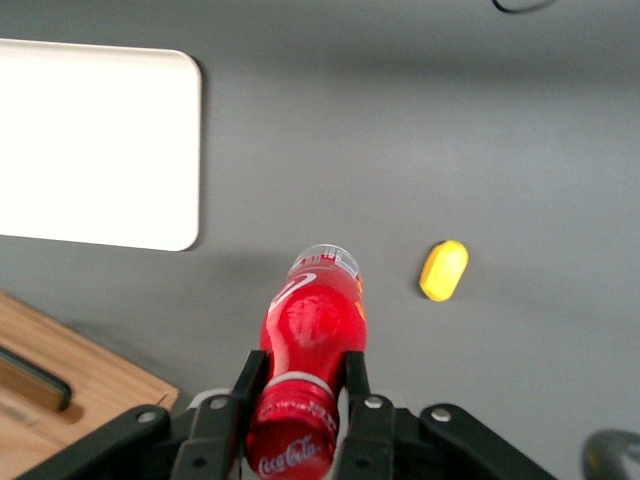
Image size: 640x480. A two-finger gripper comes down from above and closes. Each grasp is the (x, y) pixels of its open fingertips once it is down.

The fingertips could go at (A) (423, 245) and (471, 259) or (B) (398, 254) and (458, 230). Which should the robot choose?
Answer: A

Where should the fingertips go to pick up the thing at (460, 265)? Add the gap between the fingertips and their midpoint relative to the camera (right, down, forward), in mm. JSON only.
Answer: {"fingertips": [[419, 292], [464, 242]], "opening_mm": 90, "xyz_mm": [158, 37, 518]}

